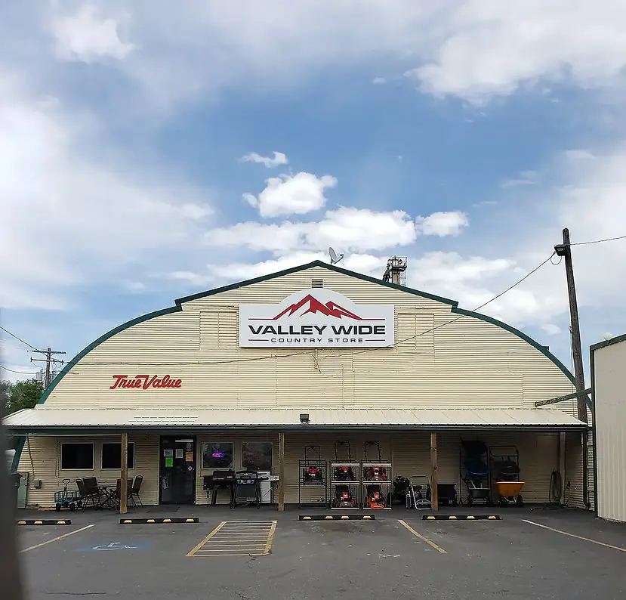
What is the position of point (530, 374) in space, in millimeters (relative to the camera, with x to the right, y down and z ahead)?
(7118, 2435, 23812)

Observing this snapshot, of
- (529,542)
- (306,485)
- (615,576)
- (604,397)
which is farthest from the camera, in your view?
(306,485)

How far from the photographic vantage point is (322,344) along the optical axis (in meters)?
23.7

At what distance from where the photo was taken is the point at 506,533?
15.5 metres

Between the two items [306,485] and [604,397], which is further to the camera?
[306,485]

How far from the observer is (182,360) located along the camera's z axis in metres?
23.5

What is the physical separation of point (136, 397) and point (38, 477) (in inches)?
152

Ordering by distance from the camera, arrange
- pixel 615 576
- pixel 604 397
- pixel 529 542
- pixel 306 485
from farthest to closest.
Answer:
pixel 306 485, pixel 604 397, pixel 529 542, pixel 615 576

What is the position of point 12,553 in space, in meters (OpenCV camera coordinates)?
(-0.53, 0.45, 1.28)

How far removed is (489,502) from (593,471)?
3.61 meters

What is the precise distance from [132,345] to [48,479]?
4.87 metres

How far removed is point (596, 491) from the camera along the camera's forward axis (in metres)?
19.5

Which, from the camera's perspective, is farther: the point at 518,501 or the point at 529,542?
the point at 518,501

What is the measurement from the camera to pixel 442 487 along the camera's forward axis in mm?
22016

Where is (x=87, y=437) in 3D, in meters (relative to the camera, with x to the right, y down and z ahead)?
(-7.13, 4.34, 23.06)

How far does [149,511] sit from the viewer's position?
20.7 meters

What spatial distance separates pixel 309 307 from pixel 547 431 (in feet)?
27.1

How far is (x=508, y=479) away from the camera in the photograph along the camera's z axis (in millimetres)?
22500

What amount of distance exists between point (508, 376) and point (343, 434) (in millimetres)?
5759

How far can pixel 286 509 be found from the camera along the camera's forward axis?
20984 mm

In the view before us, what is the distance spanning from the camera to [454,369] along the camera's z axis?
77.7 ft

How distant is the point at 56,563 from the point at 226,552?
2919 millimetres
